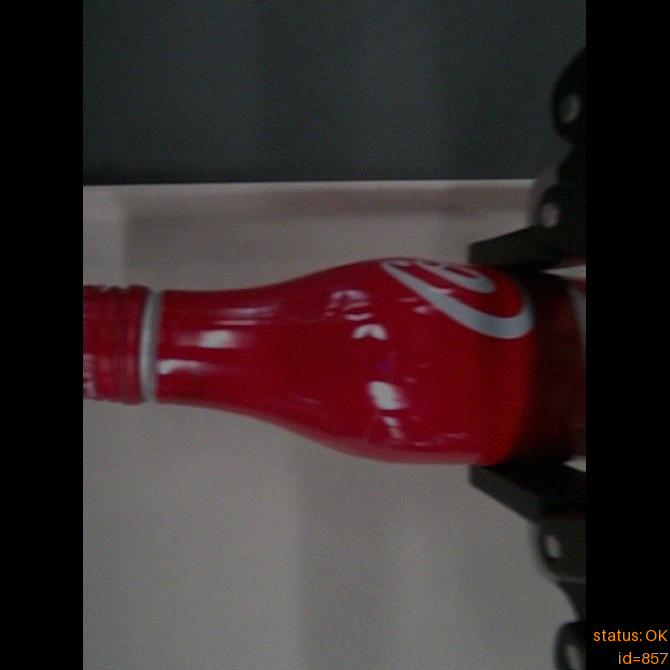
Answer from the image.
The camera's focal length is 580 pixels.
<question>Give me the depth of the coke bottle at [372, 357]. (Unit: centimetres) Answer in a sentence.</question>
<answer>From where the picture was taken, the coke bottle at [372, 357] is about 12.1cm away.</answer>
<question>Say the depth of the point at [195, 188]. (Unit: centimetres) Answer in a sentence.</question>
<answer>The range from the camera to the point at [195, 188] is 19.2cm.</answer>
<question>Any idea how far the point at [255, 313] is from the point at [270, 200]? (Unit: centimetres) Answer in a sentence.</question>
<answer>The point at [255, 313] and the point at [270, 200] sit about 8.2cm from each other.</answer>
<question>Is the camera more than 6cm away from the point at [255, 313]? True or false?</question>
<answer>true</answer>
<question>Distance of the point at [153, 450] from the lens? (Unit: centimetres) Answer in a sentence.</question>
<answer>From where the picture was taken, the point at [153, 450] is about 20.0cm away.</answer>
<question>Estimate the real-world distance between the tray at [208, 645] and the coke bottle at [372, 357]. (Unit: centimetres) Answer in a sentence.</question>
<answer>A straight line from the tray at [208, 645] to the coke bottle at [372, 357] would be 14.9cm long.</answer>
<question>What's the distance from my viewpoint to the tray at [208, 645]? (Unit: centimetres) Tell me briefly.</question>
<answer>From the lens, the tray at [208, 645] is about 20.8cm away.</answer>
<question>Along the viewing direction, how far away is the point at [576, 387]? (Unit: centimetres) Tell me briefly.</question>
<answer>The scene depth at the point at [576, 387] is 12.8cm.</answer>
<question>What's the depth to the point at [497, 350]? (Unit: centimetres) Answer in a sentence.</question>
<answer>In this image, the depth of the point at [497, 350] is roughly 12.4cm.</answer>
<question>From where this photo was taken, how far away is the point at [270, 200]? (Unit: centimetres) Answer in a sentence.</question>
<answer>Along the camera's viewing axis, the point at [270, 200] is 19.7cm out.</answer>
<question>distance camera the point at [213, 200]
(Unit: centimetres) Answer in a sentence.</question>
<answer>Relative to the camera, the point at [213, 200] sits at a depth of 19.4cm.</answer>
